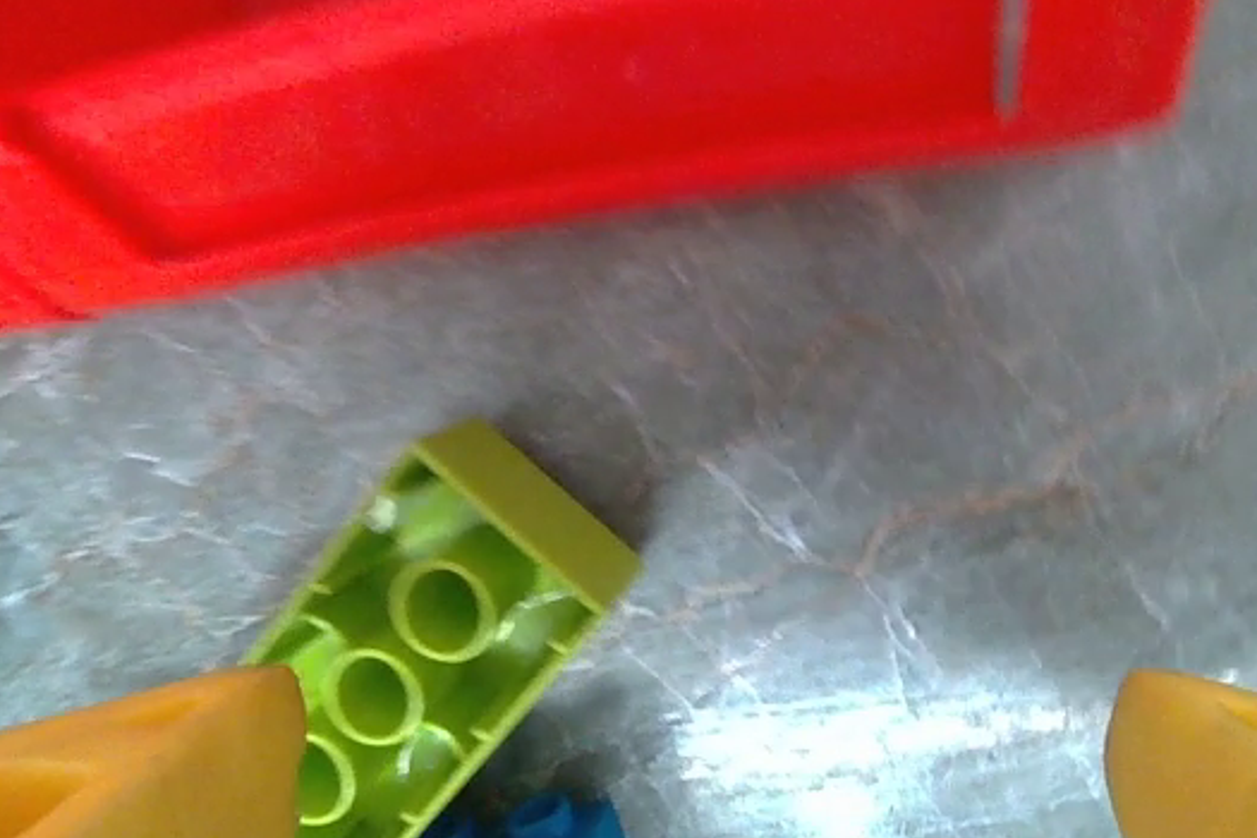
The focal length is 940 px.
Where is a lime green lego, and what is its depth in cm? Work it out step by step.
Pixel: (470, 575)
Edge pixels: (298, 595), (488, 753)
Span in pixels = √((488 - 298)² + (753 - 595)²) = 247 px
Physical span ≈ 3.1 cm
Depth = focal length · physical span / span in pixels = 940 · 3.1 / 247 = 11.8 cm
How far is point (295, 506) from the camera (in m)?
0.142
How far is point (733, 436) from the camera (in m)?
0.128
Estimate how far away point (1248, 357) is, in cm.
11.5
